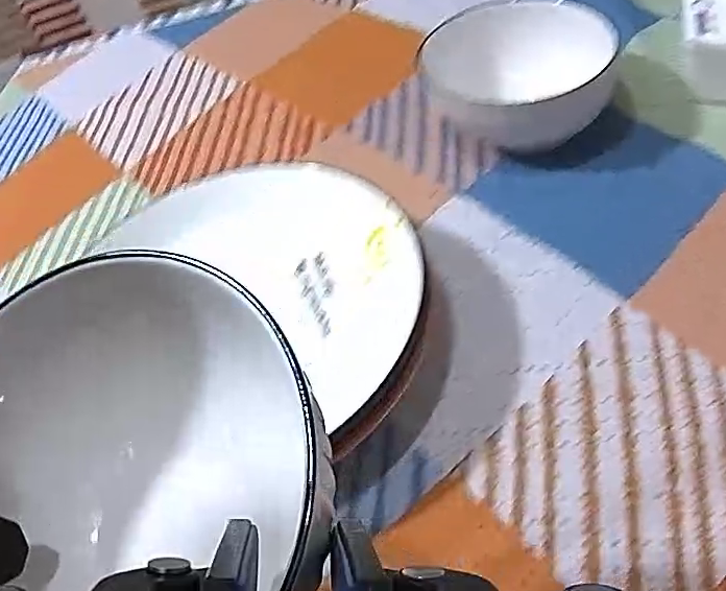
Q1. Range to the surface at [658, 190]?
A1. 16.2 inches

Q2. nearer the camera? the surface at [718, 151] or the surface at [75, 293]
A2. the surface at [75, 293]

Q3. Of the two, the surface at [484, 230] and the surface at [642, 409], which is closest to the camera?
A3. the surface at [642, 409]

Q4. What depth does the camera see the surface at [237, 112] at?
A4. 22.9 inches

Q5. Camera distance of the surface at [7, 242]?
A5. 21.8 inches

Q6. Tell me the distance between the surface at [658, 190] and the surface at [642, 409].
A6. 5.7 inches

